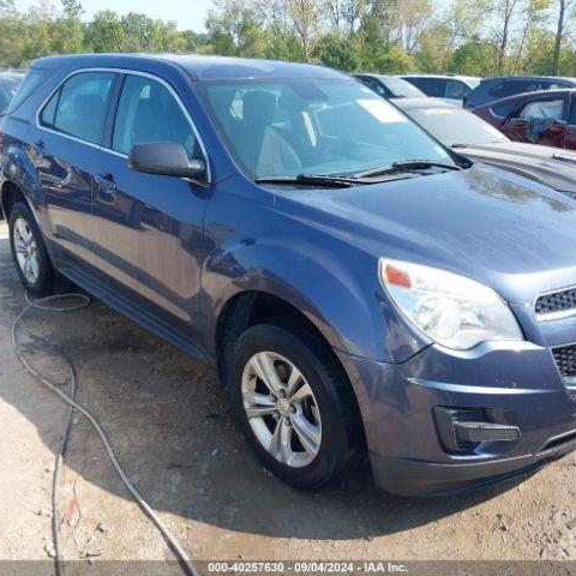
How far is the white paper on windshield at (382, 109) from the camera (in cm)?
387.1
